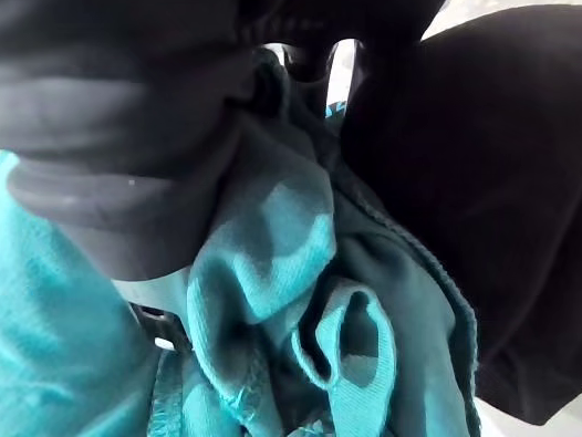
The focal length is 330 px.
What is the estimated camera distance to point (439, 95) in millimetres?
139

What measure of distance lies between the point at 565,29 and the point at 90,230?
0.607 feet

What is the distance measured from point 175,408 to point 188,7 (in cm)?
8.4

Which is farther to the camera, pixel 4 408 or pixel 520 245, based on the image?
pixel 520 245

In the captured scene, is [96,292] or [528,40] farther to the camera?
[528,40]

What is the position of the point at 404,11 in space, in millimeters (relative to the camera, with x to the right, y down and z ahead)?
(28, -51, 85)

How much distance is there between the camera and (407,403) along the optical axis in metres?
0.08

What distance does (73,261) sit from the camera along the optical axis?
0.07 meters

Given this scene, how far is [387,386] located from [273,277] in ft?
0.11

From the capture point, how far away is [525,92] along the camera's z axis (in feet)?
0.48

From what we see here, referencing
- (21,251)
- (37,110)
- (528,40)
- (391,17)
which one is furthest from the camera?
(528,40)

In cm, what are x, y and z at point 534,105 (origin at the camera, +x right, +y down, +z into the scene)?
(10.2, -4.8, 14.9)

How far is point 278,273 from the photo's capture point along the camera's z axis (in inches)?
2.62

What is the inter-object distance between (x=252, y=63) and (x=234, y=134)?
0.054ft

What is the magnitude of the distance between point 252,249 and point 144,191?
0.075ft

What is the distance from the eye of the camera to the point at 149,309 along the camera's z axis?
0.07m

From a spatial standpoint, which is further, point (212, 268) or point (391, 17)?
point (391, 17)

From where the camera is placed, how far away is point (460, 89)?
14.3 centimetres

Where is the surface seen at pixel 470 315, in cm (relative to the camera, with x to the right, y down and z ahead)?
(4.6, 2.5, 9.0)

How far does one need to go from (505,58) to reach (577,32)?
0.119 ft

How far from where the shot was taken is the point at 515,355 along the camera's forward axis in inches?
7.00

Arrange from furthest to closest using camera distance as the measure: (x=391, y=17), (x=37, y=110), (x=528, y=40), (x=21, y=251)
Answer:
(x=528, y=40) > (x=391, y=17) > (x=21, y=251) > (x=37, y=110)

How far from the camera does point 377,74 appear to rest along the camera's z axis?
0.402 ft
